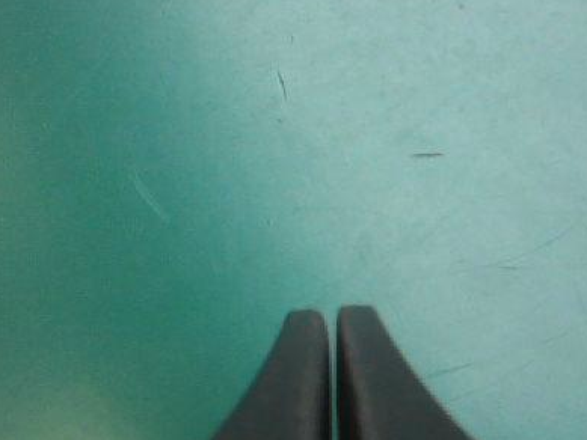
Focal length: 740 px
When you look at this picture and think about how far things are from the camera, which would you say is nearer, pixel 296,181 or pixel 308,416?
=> pixel 308,416
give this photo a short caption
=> gripper over a scuffed green surface
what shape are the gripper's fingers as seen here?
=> tapered, narrowing toward blunt tips
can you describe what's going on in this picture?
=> a dark two-fingered gripper pokes in from the bottom edge, with its fingers nearly touching. behind it is a flat teal-green surface with a few scratches and dark marks, brighter on the right than on the left. there's nothing on it to pick up.
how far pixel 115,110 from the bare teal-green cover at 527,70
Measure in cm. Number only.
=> 13.0
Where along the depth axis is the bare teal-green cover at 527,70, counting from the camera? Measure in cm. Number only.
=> 22.9
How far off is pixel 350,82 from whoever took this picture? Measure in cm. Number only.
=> 23.3
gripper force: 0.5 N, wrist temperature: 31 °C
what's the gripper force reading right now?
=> 0.5 N
